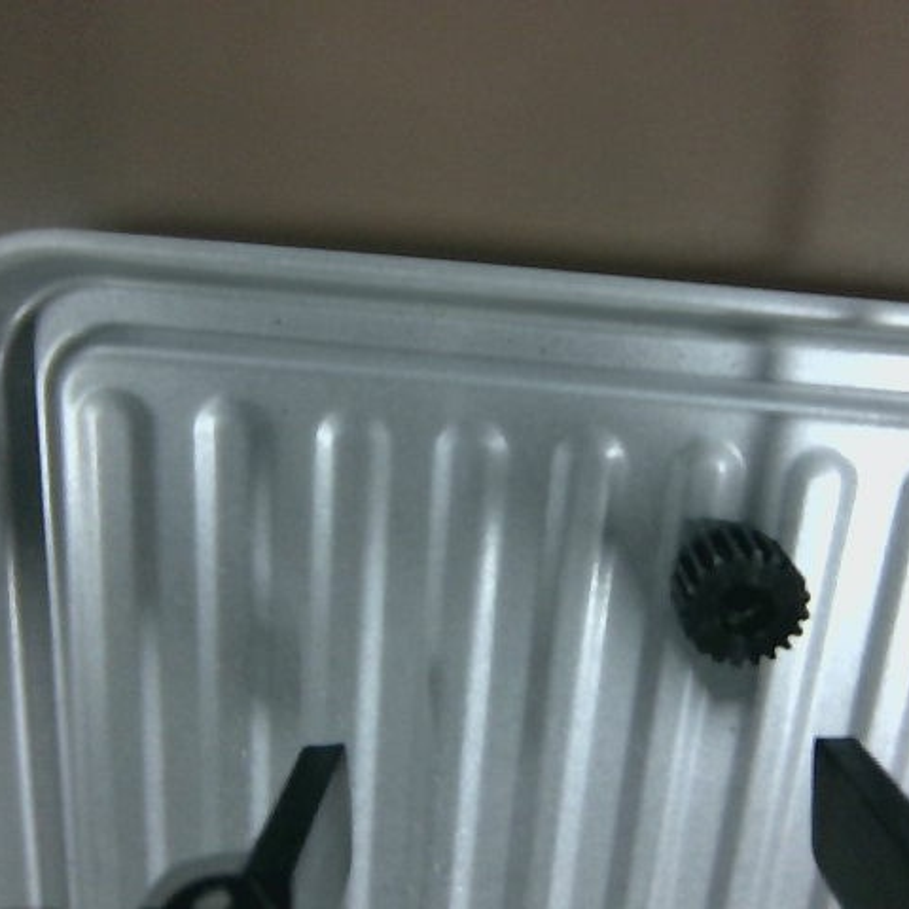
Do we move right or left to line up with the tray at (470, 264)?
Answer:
Left, judging by the image.
